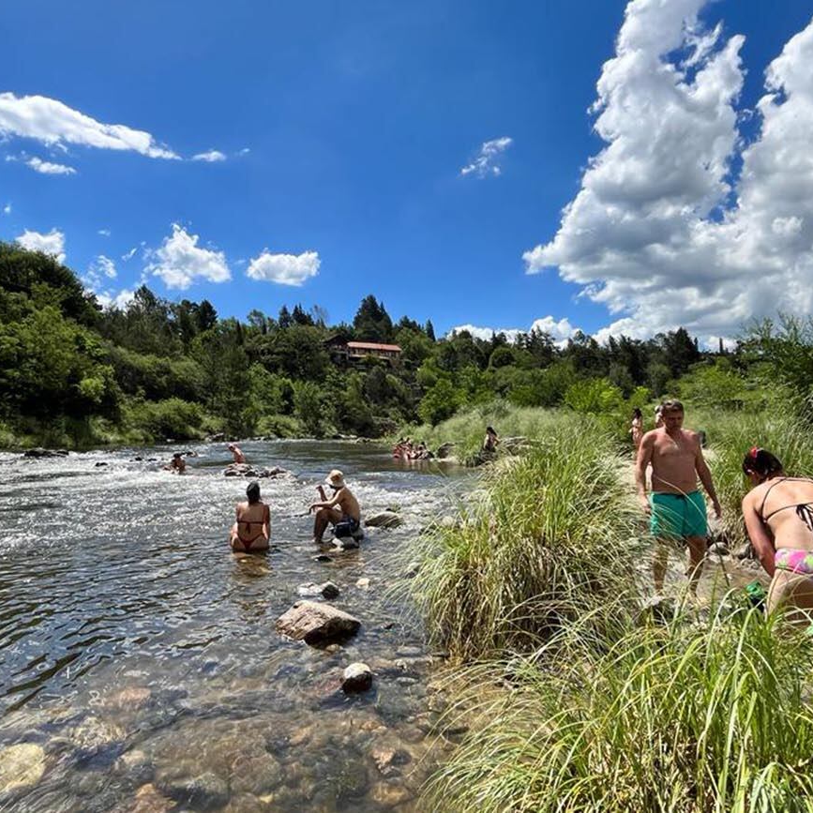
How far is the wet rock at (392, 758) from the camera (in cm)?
366.8
